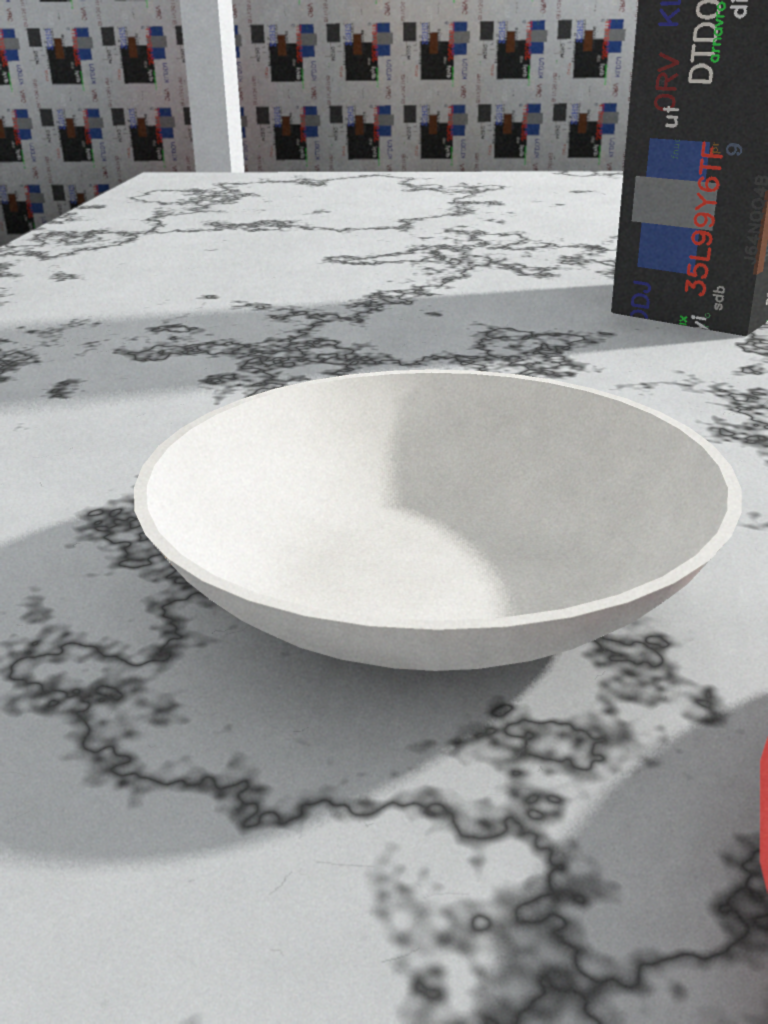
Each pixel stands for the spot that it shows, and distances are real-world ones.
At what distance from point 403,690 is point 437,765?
0.084 feet

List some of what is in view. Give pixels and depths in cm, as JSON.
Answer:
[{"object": "bowl", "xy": [437, 514], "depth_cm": 29.2}]

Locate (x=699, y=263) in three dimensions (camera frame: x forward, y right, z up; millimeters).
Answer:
(451, 140, 110)

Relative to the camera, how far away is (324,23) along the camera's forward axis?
8.618ft

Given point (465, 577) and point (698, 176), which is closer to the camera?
point (465, 577)

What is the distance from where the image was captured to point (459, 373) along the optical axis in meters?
0.311

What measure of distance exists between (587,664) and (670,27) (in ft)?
1.021

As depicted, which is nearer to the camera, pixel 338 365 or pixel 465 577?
pixel 465 577

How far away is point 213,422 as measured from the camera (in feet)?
0.924

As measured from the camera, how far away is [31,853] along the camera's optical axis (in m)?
0.183

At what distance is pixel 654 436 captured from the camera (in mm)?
276

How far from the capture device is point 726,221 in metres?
0.437

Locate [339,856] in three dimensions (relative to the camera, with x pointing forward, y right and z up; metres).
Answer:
(0.182, -0.008, -0.062)

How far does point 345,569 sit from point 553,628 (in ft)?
0.279

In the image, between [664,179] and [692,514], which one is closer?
[692,514]

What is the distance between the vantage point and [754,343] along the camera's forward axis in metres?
0.442

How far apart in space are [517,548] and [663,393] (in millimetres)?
146

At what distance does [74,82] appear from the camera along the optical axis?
2.728m
